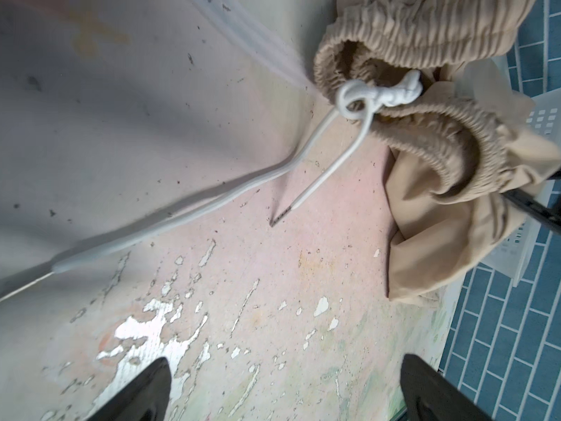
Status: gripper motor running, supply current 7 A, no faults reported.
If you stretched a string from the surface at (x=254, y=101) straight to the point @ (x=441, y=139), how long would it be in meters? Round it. 0.13m.
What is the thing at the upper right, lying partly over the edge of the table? It is a bunched-up piece of fabric with gathered, elastic-looking edges.
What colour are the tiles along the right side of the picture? The tiles are blue-grey.
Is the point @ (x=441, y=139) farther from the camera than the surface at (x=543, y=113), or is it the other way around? The surface at (x=543, y=113).
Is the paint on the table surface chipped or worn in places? Yes, it is.
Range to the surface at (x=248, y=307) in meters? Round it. 0.17m.
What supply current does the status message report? 7 A
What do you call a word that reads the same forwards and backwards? A palindrome.
